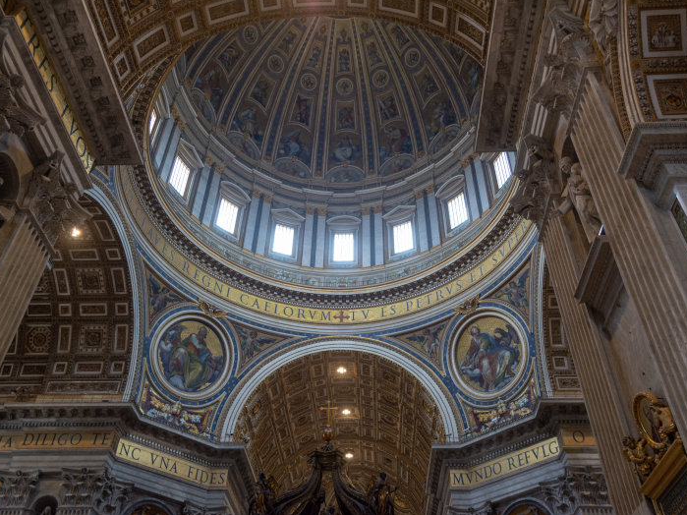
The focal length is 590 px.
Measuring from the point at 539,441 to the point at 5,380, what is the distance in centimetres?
1694

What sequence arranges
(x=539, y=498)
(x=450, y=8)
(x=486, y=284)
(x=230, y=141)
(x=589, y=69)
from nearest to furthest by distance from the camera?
(x=589, y=69), (x=450, y=8), (x=539, y=498), (x=486, y=284), (x=230, y=141)

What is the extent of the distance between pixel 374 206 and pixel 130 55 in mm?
17985

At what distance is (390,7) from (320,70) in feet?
61.3

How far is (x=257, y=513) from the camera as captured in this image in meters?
14.4

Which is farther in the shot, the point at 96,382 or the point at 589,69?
the point at 96,382

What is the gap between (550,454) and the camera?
17587 mm

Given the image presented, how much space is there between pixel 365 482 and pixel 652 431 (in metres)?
27.1

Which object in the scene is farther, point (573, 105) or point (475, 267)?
point (475, 267)

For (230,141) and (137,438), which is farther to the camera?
(230,141)

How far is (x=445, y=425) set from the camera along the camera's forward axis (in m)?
21.0

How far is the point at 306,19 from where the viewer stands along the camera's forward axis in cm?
2939

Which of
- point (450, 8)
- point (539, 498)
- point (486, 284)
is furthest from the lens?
point (486, 284)

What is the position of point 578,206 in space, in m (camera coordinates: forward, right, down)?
(8.68, 3.42, -0.74)

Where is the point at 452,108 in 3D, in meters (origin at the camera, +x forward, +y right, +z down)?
(28.23, 5.18, -7.07)

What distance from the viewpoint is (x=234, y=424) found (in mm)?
21090

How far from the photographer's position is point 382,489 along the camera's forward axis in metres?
14.6

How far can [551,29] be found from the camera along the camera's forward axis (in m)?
8.84

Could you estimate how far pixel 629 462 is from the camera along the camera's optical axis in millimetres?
7296

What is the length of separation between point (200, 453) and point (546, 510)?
10.9 meters

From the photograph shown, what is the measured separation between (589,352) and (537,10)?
527cm

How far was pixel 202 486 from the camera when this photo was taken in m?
19.2

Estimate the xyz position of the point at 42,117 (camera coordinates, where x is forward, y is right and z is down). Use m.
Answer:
(8.91, -4.53, -2.11)
